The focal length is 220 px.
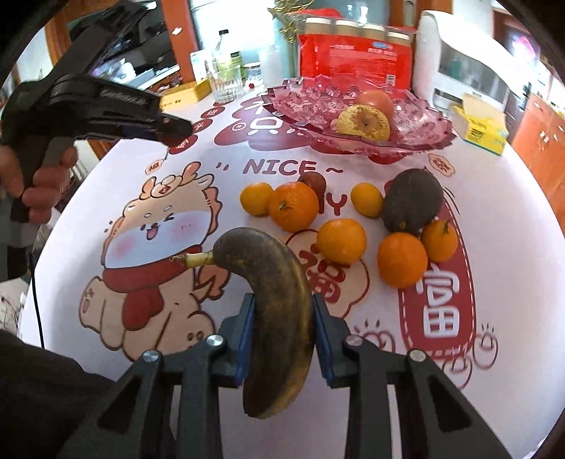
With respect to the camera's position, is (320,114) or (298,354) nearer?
(298,354)

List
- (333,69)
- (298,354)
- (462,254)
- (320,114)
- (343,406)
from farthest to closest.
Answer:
(333,69), (320,114), (462,254), (343,406), (298,354)

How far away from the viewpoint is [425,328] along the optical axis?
144 mm

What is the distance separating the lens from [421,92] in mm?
369

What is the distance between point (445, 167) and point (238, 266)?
13.19 inches

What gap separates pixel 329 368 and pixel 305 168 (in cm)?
23.4

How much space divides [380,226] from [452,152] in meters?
0.262

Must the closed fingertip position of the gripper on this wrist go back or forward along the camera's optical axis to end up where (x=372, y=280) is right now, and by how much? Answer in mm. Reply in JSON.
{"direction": "forward", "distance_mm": 44}

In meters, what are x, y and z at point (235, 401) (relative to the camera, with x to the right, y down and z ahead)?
(-0.036, 0.121, 0.129)

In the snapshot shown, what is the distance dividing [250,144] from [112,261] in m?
0.255

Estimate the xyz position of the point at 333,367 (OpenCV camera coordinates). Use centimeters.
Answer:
(1.9, 4.5, 6.8)

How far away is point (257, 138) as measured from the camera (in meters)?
0.309

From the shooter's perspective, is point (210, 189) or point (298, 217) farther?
point (210, 189)

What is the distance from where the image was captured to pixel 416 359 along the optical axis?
61 mm

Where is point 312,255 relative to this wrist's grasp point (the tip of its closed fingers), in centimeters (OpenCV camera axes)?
(2.5, -2.5, 6.3)

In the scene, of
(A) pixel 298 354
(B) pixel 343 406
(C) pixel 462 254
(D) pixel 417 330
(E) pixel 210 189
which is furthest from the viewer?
(E) pixel 210 189

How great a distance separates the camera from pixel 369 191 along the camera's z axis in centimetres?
19.3

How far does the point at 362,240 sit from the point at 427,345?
0.108m

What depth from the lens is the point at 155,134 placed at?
16.7 centimetres

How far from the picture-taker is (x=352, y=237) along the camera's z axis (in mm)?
160

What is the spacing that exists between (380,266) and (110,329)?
0.272 meters

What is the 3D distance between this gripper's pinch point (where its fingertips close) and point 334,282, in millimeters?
63

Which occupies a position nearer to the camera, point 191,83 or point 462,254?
point 462,254

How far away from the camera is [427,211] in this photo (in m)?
0.160

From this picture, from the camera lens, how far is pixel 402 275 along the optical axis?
0.148 metres

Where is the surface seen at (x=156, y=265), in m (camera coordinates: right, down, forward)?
(-0.135, 0.024, 0.200)

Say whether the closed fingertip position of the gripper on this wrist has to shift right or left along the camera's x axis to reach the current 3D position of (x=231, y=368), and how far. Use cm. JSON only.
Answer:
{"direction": "left", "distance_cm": 2.0}
